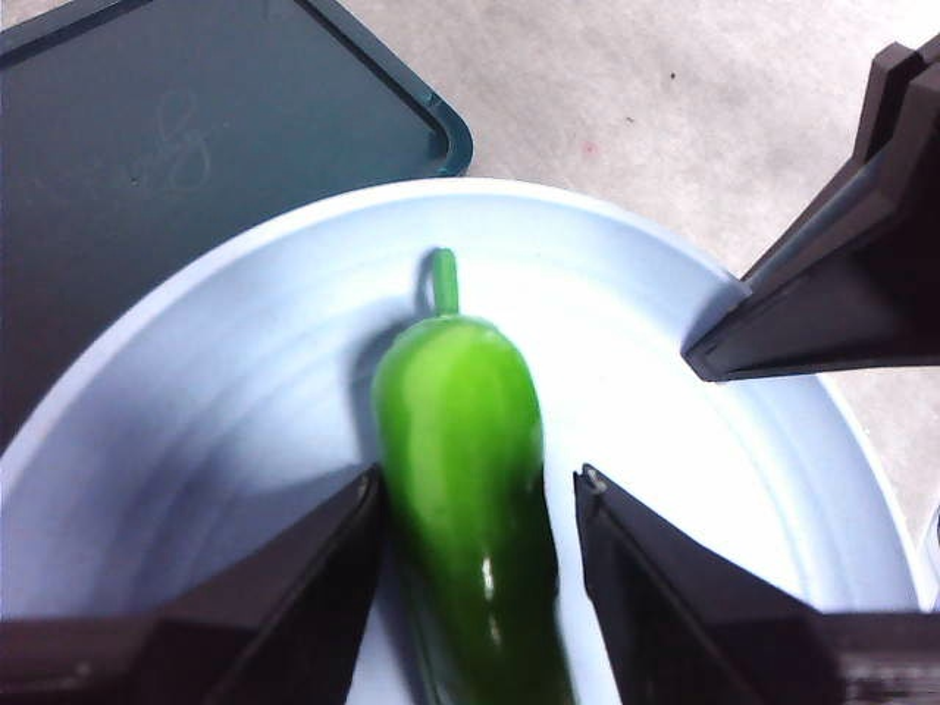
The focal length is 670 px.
forward gap from the jaw tips along the tool axis to the plate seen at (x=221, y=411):
0.8 centimeters
planar fingertip move to the pepper:
left: 0.3 centimeters / up: 1.6 centimeters
jaw alignment to the plate:
left: 5.3 centimeters / up: 1.3 centimeters
